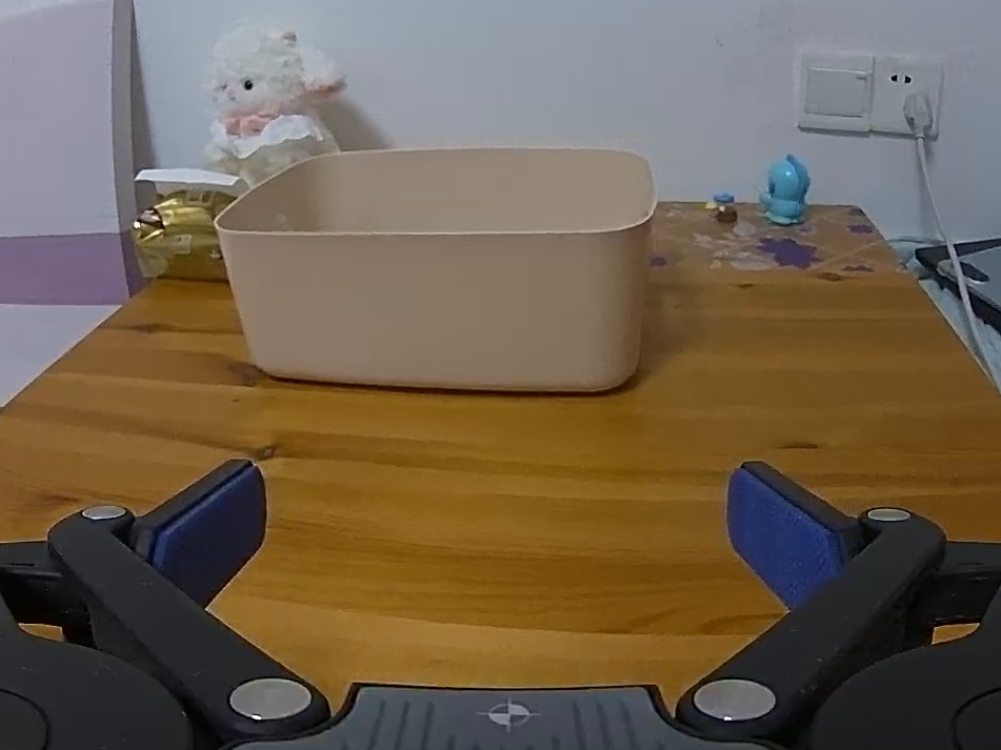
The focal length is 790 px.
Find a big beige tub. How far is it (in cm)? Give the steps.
Location: (492, 269)
Edge pixels: (226, 264), (646, 271)
Size in pixels = sqrt((646 - 226)^2 + (271 - 264)^2) = 420 px
Physical size: about 27.4 cm
Distance = focal length * physical size / size in pixels = 790 * 27.4 / 420 = 51.5 cm
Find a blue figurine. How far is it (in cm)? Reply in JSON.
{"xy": [789, 180], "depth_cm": 77.6}
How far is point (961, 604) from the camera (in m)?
0.08
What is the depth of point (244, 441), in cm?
48.7
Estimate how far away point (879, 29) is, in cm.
77.2
